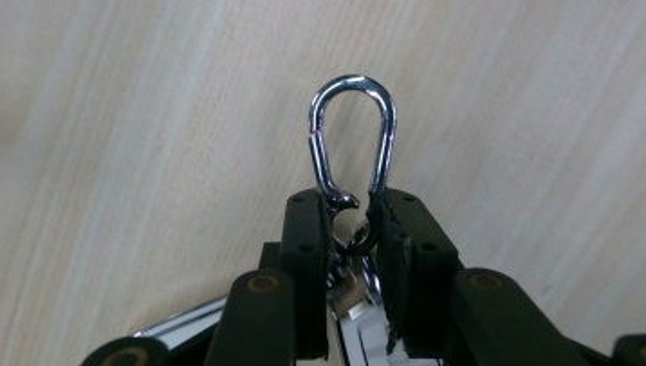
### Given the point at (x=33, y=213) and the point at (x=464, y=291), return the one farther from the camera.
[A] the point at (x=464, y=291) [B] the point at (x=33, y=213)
B

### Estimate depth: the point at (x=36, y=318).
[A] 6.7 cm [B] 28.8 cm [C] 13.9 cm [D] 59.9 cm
C

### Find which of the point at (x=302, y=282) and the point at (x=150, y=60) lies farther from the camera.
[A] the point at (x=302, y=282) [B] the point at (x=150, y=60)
B

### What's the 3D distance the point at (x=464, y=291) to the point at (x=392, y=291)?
2.0 cm

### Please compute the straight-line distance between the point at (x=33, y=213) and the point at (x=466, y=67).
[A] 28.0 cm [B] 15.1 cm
B

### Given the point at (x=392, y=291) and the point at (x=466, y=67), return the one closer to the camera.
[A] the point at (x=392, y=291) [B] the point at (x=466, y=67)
A

